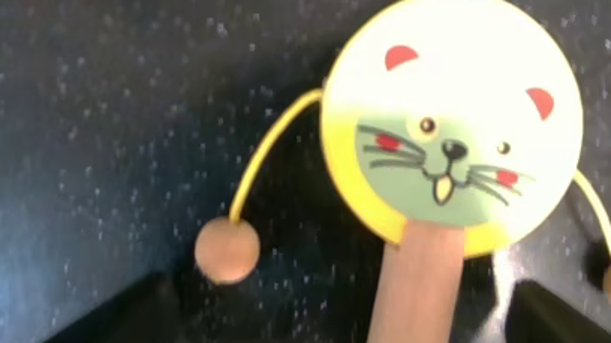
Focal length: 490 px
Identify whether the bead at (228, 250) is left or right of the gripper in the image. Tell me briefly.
Compared with the jaws, the bead at (228, 250) is off to the left.
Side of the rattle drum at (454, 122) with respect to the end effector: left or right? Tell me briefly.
To reach the rattle drum at (454, 122), the hand has to go right.
